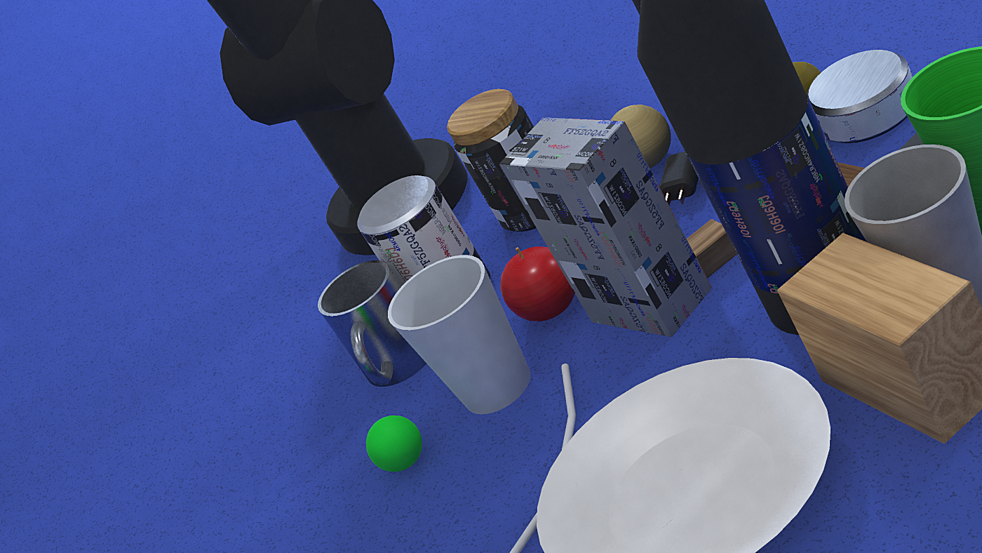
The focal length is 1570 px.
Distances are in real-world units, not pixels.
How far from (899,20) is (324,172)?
63.4cm

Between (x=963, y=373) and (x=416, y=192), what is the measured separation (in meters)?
0.510

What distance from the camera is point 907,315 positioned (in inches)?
36.65

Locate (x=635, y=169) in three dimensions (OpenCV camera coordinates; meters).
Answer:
(0.103, -0.077, 1.126)

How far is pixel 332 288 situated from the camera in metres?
1.312

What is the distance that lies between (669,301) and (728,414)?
0.129 m

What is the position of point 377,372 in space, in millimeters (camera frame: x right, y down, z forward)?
(-91, 76, 1253)

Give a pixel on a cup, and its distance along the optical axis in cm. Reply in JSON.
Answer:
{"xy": [463, 335], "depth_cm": 115.6}

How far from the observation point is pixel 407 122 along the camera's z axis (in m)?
1.688

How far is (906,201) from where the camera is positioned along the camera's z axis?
1.055m

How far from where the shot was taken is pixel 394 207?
4.259ft

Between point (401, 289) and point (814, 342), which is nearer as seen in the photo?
point (814, 342)

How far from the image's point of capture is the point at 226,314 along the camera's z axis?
1.544m

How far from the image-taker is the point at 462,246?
1.317 meters

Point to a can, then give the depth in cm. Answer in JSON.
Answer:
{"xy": [861, 95], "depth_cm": 123.5}

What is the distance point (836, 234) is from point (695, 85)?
6.09 inches

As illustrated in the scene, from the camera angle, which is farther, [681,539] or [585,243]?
[585,243]

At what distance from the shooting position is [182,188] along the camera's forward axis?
1.845 meters

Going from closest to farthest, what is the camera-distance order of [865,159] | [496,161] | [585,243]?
[585,243] < [865,159] < [496,161]
